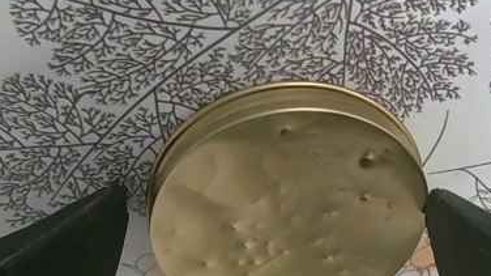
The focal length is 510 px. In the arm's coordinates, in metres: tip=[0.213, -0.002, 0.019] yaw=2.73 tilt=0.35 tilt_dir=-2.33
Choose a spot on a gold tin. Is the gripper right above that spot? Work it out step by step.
Gold tin: at (248, 243)
Going straight down, the gripper lands at: (276, 200)
Gap right in the picture ≈ -0.009 m
Gap up in the picture ≈ -0.010 m
Picture right, in the arm's axes = (cos(yaw), sin(yaw)) = (cos(2.73), sin(2.73)) = (-0.916, 0.400)
Picture up, in the arm's axes = (-sin(yaw), cos(yaw)) = (-0.400, -0.916)
Move = gap right · picture right + gap up · picture up = -0.009 · (-0.916, 0.400) + (-0.010) · (-0.400, -0.916) = (0.012, 0.006) m
Goal = tip + move = (0.213, -0.002) + (0.012, 0.006) = (0.225, 0.004) m
Length of the move = √(0.012² + 0.006²) = 0.013 m
Lined up (within 0.02 m)? 0.013 < 0.02, so yes
